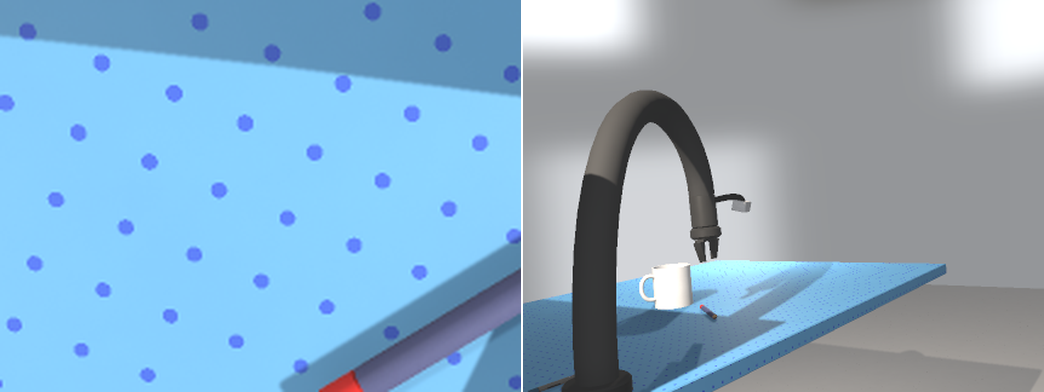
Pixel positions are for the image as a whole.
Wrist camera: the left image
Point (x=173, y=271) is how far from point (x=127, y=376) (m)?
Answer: 0.036 metres.
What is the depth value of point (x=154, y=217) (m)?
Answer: 0.227 metres.
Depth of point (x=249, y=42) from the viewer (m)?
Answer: 0.212 metres.
